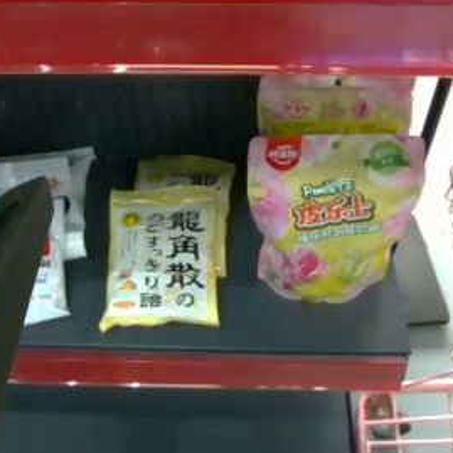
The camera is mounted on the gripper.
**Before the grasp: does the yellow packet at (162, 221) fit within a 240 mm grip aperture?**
Yes

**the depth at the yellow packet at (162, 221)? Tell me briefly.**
The z-distance from the camera to the yellow packet at (162, 221) is 66.6 cm.

